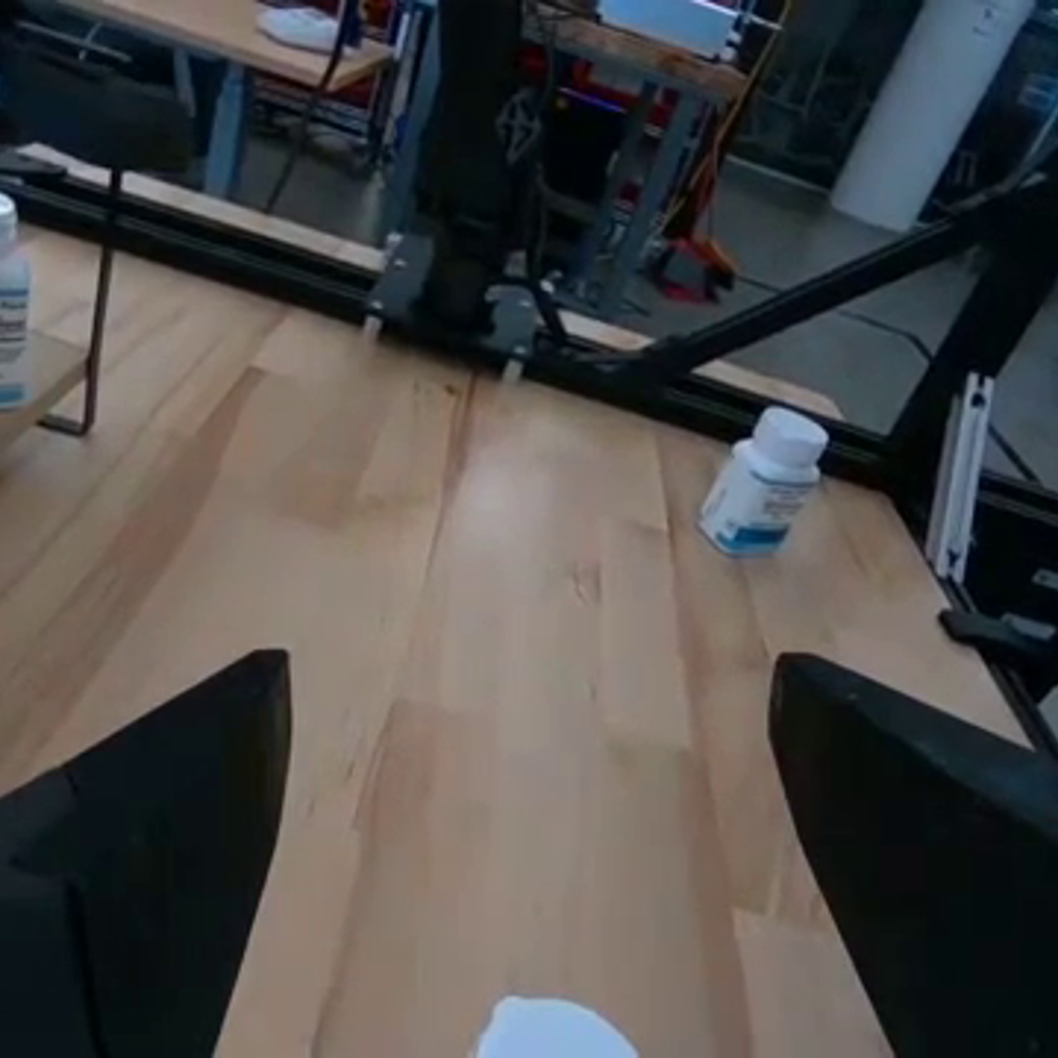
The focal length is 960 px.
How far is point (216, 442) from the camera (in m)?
0.517
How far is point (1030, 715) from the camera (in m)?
0.528
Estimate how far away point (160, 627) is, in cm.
38.9
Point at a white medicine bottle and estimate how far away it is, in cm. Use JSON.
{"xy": [771, 474], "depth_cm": 55.2}
